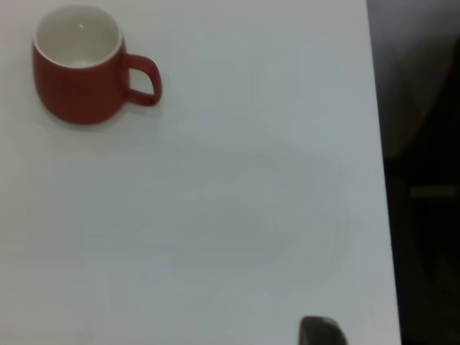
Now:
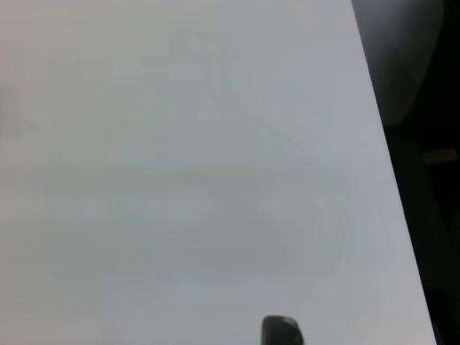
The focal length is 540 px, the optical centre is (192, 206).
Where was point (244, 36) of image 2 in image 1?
[259, 40]
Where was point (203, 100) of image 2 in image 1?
[210, 100]
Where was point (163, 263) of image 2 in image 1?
[150, 260]
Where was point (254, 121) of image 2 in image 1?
[259, 129]
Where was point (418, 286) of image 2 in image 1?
[396, 314]
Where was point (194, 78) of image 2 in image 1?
[204, 76]
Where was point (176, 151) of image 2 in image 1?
[177, 149]
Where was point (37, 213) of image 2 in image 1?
[31, 193]
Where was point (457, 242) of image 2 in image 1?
[439, 269]
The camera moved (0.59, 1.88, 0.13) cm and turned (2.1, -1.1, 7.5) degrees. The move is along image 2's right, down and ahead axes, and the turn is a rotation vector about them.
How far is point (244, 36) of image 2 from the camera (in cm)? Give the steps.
Match in image 1: (259, 40)
Lens distortion: small
Without the rotation = (259, 40) rotated by (-2.1, 1.1, -7.5) degrees = (248, 53)
Parallax in y = 53 - 36 = 17 px
Pixels from centre = 53 - 206 = -153 px
Depth = (focal length * move down - pixels from centre * move ahead) / parallax = (540 * 1.88 - (-153) * 0.13) / 17 = (1015.2 - (-19.89)) / 17 = 1035.09 / 17 = 60.9 cm
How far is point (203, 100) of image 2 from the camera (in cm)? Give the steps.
Match in image 1: (210, 100)
Lens distortion: small
Without the rotation = (210, 100) rotated by (-2.1, 1.1, -7.5) degrees = (208, 118)
Parallax in y = 118 - 100 = 18 px
Pixels from centre = 118 - 206 = -88 px
Depth = (focal length * move down - pixels from centre * move ahead) / parallax = (540 * 1.88 - (-88) * 0.13) / 18 = (1015.2 - (-11.44)) / 18 = 1026.64 / 18 = 57.0 cm
